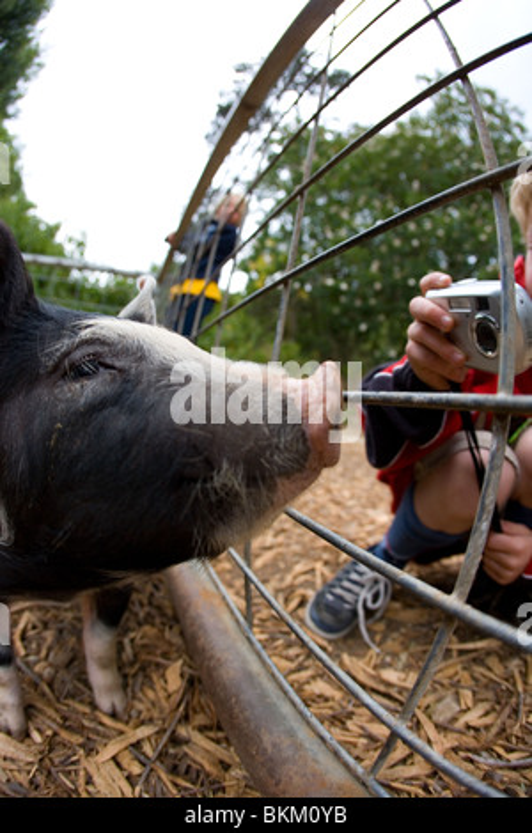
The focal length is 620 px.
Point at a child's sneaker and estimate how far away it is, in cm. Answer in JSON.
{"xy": [348, 601], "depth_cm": 96.6}
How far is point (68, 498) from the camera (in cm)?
61.3
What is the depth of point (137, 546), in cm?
60.3
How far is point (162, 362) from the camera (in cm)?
63.9
